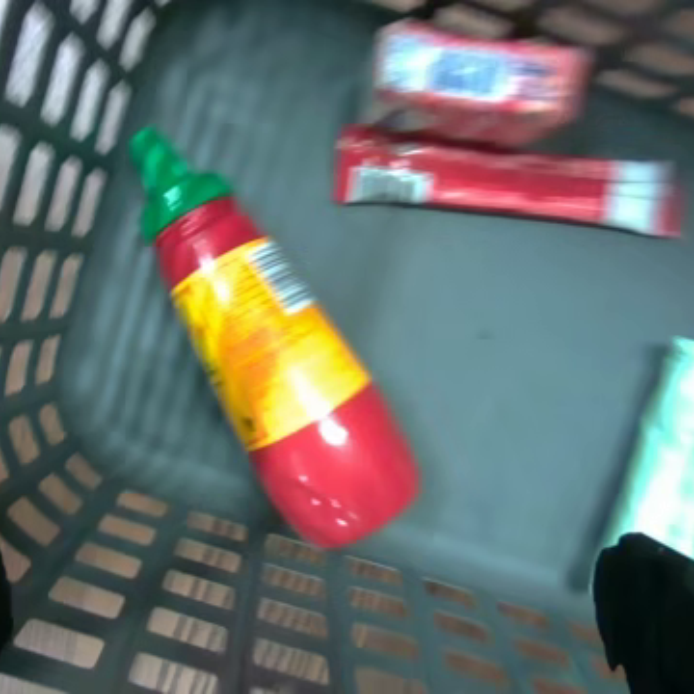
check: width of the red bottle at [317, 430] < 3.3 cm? no
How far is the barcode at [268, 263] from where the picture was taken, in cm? Its depth is about 24.2 cm.
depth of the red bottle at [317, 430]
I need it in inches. Its depth is about 9.0 in.
